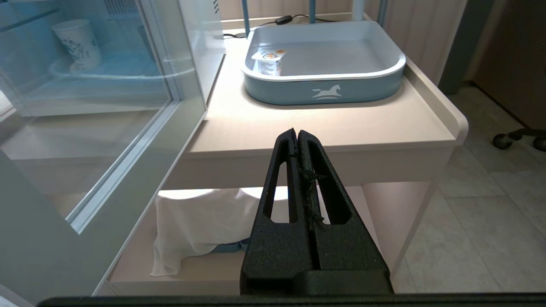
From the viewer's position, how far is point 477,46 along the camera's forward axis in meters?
2.113

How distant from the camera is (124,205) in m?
0.303

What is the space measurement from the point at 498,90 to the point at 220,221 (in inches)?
91.56

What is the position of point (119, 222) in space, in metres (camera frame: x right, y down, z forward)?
(-0.163, 0.072, 0.292)

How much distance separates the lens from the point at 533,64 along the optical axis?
176.5cm

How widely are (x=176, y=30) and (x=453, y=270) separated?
4.557 feet

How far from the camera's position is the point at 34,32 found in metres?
0.547

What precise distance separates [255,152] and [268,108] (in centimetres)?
12.7

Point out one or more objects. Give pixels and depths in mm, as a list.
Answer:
- blue tray (324, 87): 527 mm
- orange-marked pot (269, 62): 578 mm

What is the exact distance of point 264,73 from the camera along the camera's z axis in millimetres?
590

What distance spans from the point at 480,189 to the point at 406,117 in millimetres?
1340

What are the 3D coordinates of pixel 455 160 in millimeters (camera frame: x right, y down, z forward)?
(1069, 34, 1617)

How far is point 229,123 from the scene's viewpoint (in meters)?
0.517

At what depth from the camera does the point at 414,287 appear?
113.8 centimetres

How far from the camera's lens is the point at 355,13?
31.35 inches

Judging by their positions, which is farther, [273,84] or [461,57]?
[461,57]

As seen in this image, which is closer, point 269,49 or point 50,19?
point 50,19

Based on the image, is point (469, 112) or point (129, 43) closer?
point (129, 43)
